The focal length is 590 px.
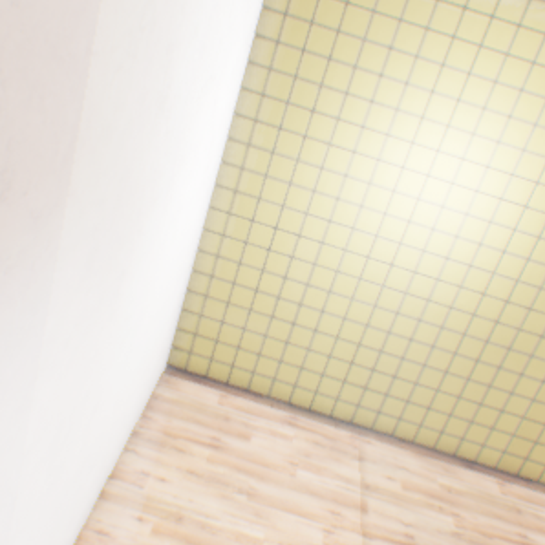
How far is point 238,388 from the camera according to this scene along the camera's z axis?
632 centimetres

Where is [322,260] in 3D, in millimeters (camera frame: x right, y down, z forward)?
(488, -130, 5645)

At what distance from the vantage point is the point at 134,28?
6.61 feet

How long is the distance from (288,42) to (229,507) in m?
3.90

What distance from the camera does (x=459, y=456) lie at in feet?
21.0

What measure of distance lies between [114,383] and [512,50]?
4023 millimetres

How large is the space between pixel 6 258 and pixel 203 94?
2.24 metres

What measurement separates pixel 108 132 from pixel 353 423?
4965mm

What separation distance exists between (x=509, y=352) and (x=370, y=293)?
1502 mm

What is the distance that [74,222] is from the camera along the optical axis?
81.6 inches

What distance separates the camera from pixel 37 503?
2.87 m

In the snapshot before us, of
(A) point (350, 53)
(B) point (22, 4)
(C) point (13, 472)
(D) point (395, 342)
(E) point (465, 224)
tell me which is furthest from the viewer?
(D) point (395, 342)

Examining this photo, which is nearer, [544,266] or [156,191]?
[156,191]

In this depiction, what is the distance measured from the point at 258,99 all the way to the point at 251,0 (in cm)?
103

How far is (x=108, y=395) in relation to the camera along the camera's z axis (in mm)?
3738

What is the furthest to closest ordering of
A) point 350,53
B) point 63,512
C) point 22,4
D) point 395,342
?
point 395,342, point 350,53, point 63,512, point 22,4

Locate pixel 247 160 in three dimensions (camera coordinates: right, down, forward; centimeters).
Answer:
(-23, -105, 533)

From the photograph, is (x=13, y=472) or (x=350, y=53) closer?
(x=13, y=472)

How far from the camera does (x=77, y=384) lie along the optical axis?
2881mm

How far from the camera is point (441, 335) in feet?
19.1

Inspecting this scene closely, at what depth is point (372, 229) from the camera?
215 inches

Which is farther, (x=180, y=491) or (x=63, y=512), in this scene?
(x=180, y=491)

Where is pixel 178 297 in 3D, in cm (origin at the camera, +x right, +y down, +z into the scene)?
(-87, 21, 548)
